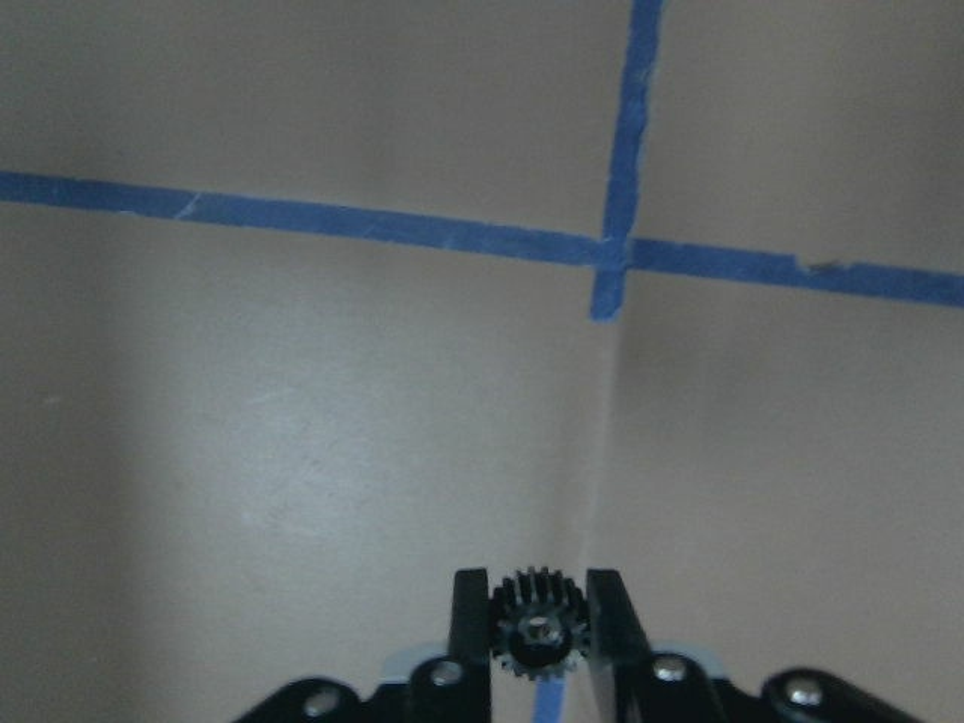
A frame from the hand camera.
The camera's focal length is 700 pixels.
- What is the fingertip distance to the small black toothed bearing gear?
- 0.017 meters
